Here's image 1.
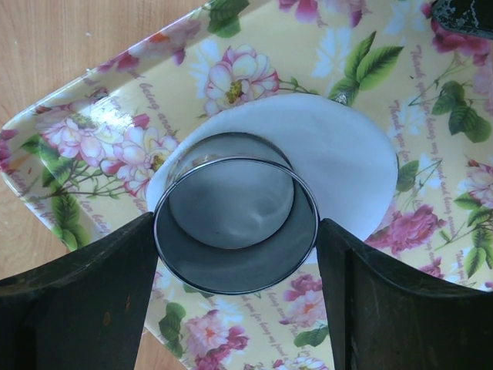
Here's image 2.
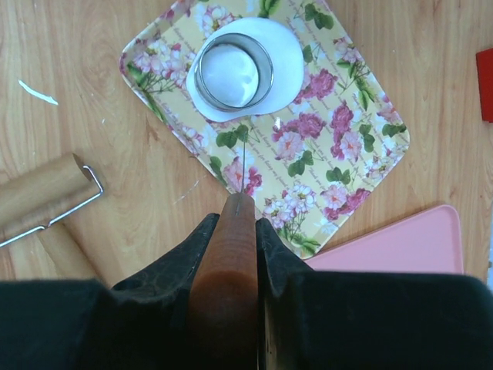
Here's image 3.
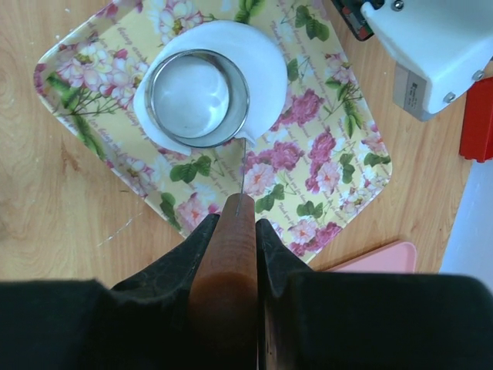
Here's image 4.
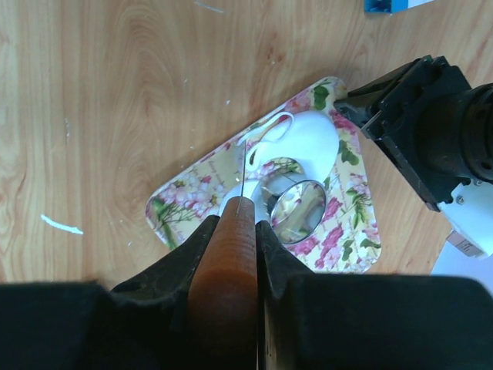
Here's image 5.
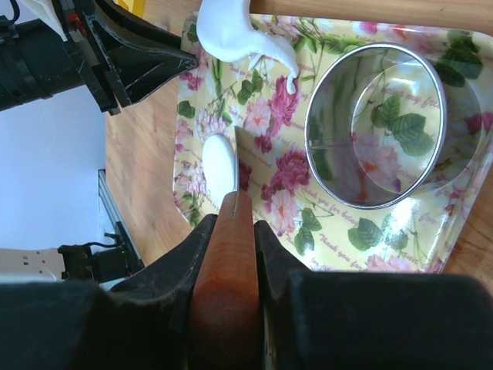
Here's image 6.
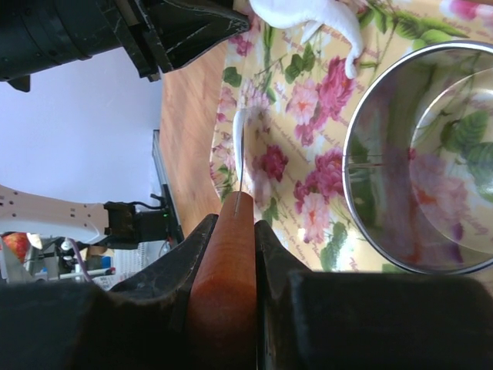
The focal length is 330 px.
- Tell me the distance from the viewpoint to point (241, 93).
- 31.8 centimeters.
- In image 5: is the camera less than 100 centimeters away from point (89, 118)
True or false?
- True.
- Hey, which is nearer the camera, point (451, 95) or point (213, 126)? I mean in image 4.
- Point (451, 95).
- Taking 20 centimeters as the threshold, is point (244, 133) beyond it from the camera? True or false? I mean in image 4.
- True.
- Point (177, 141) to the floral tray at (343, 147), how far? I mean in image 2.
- 19.6 centimeters.
